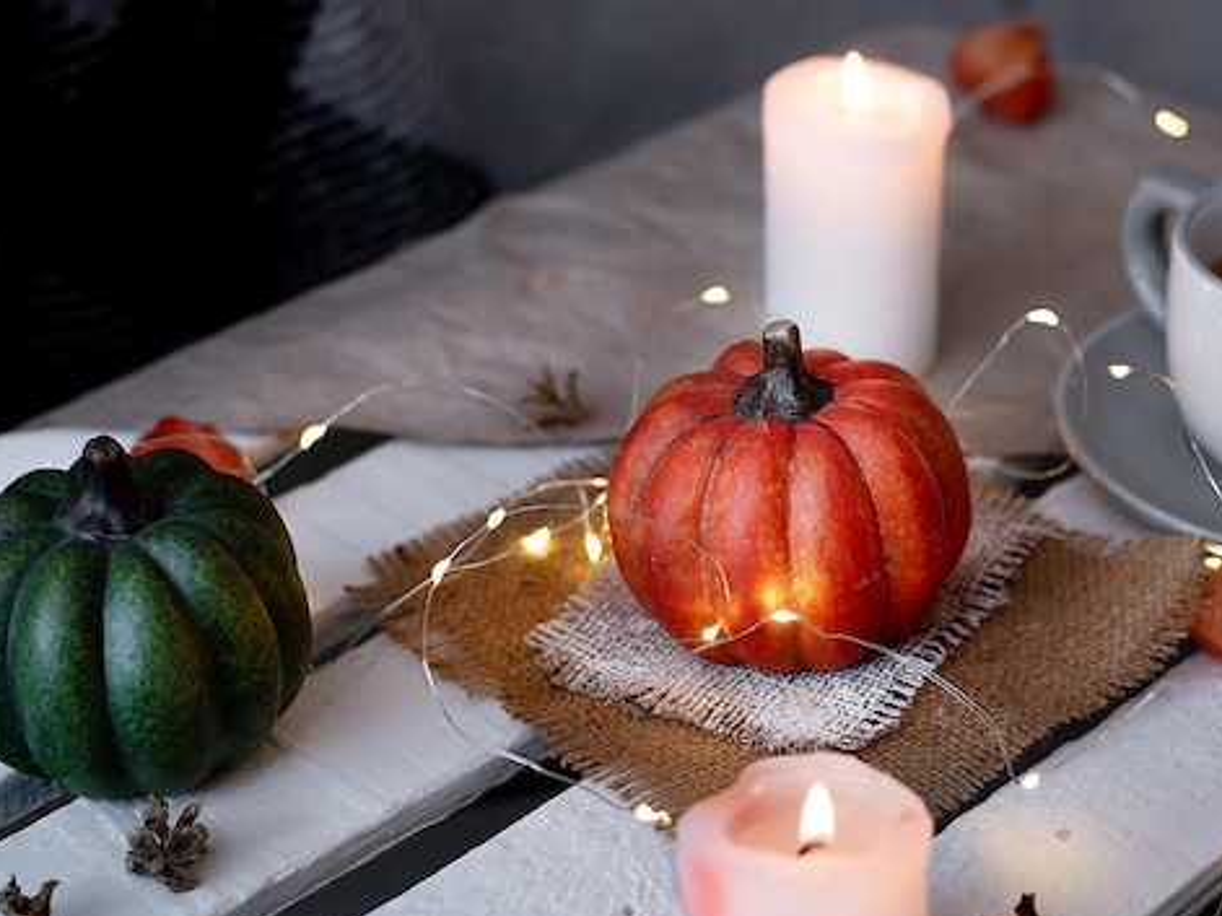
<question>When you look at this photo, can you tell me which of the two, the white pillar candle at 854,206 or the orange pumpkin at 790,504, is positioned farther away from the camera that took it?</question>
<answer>white pillar candle</answer>
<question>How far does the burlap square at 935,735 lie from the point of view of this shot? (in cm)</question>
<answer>85.8</answer>
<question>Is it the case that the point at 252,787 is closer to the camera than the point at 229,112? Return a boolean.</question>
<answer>True</answer>
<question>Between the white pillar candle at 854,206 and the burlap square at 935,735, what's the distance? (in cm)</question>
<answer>20.0</answer>
